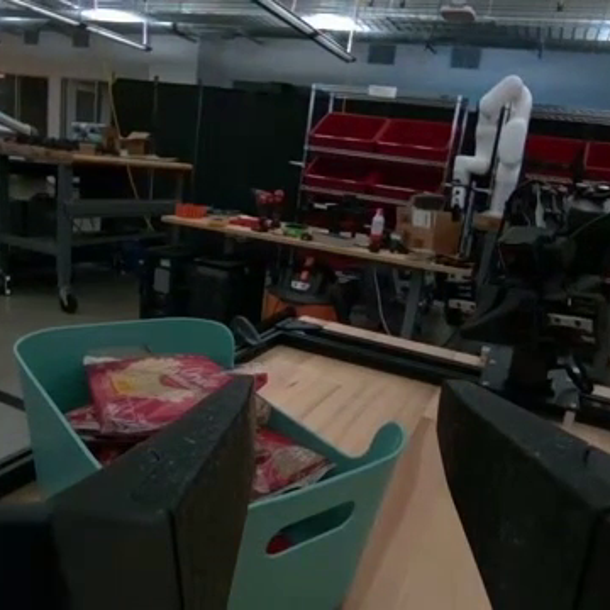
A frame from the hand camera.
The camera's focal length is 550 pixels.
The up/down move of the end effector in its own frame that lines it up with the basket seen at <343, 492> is 12.6 centimeters down.
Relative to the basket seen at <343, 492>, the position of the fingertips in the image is higher.
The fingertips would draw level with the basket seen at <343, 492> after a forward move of 13.3 centimeters.
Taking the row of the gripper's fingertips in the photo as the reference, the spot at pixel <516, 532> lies below it.
